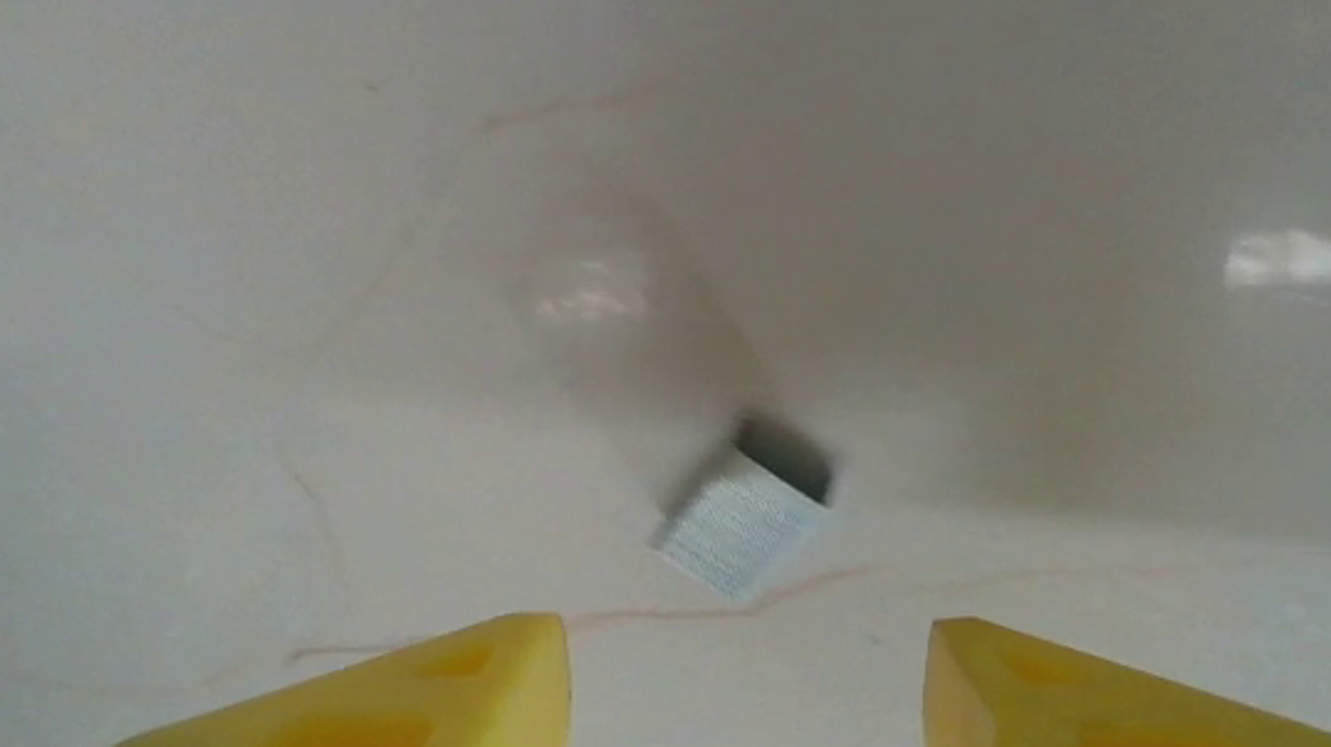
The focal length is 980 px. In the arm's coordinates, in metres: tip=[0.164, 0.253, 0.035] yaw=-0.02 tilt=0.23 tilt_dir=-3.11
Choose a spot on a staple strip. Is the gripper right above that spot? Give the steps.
Staple strip: pixel (745, 523)
Spot straight below the gripper: (791, 515)
Error right in the image ≈ -0.006 m
Error up in the image ≈ -0.003 m
Image right, in the arm's axes = (cos(yaw), sin(yaw)) = (cos(-0.02), sin(-0.02)) = (1.000, -0.020)
Image up, in the arm's axes = (-sin(yaw), cos(yaw)) = (0.020, 1.000)
Move = error right × image right + error up × image up = -0.006 × (1.000, -0.020) + (-0.003) × (0.020, 1.000) = (-0.006, -0.003) m
Goal = tip + move = (0.164, 0.253) + (-0.006, -0.003) = (0.158, 0.250) m
Distance to move = √((-0.006)² + (-0.003)²) = 0.007 m
Lined up (within 0.02 m)? 0.007 < 0.02, so yes
